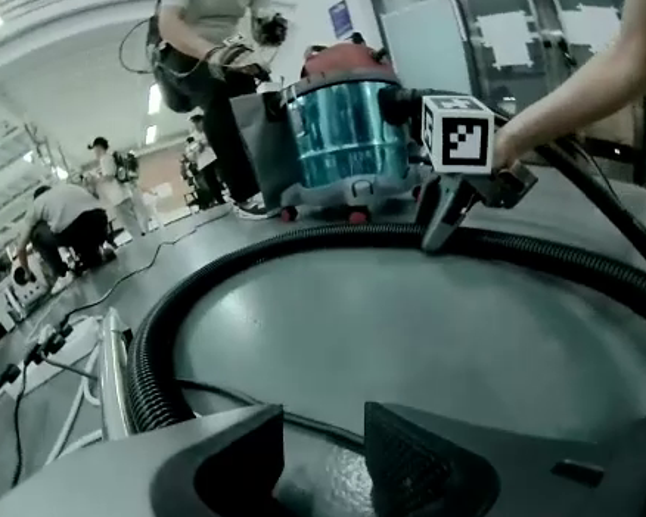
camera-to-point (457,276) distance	25.5cm
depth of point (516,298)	19.5cm
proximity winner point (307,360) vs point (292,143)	point (307,360)
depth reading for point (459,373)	13.6cm
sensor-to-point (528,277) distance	22.3cm
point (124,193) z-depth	228.1cm
